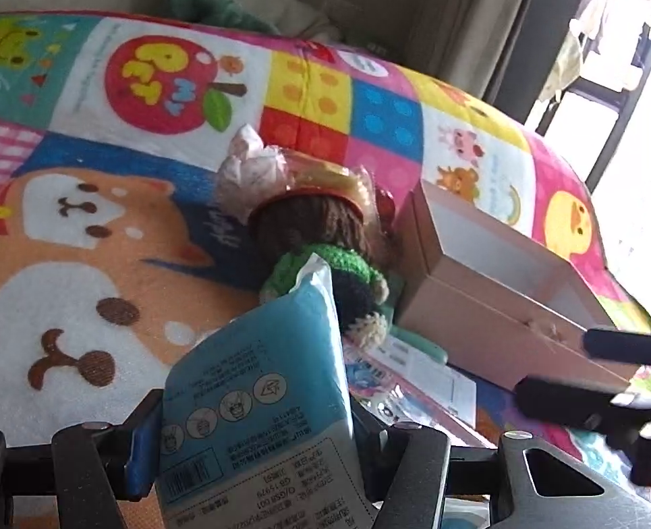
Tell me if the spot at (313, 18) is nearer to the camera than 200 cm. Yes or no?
yes

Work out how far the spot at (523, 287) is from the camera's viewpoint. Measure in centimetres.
50.6 cm, roughly.

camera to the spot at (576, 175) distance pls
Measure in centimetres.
75.9 cm, roughly.

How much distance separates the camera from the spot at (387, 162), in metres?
Maybe 0.569 m.

